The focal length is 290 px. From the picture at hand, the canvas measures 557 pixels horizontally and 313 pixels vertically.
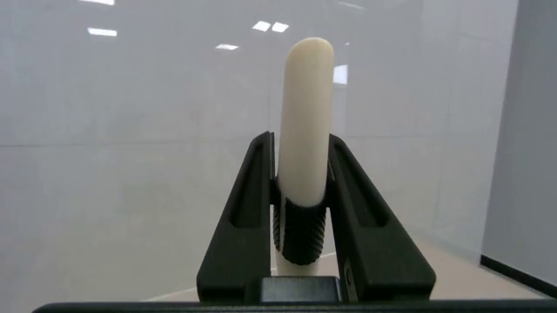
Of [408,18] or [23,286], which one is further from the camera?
[408,18]

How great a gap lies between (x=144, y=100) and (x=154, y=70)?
4.8cm

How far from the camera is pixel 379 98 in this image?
0.655 meters

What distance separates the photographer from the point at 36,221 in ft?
1.376

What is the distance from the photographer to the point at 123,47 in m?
0.414

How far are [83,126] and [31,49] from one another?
11.2 centimetres

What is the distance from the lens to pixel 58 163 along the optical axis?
415 mm

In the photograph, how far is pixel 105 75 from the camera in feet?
1.356

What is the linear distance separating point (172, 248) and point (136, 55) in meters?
0.329

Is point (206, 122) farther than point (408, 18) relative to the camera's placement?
No

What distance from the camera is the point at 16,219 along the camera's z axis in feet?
1.339

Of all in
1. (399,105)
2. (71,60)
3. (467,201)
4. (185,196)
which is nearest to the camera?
(71,60)

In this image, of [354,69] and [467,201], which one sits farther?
[467,201]

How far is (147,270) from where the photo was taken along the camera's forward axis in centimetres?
50.8

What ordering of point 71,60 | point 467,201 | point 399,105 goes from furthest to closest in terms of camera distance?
point 467,201
point 399,105
point 71,60

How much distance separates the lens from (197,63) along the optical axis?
0.465 meters

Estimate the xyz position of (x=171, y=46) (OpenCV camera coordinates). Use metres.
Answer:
(-0.167, -0.178, 0.441)

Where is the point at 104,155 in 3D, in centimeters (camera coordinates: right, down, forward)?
(-26.8, -1.0, 43.9)

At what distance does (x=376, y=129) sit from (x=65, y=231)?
631mm

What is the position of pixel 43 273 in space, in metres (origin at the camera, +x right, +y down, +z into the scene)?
(-0.363, 0.172, 0.438)

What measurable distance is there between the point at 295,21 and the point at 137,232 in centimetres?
46.5

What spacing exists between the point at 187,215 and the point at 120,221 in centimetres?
10.7

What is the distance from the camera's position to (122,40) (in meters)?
0.411
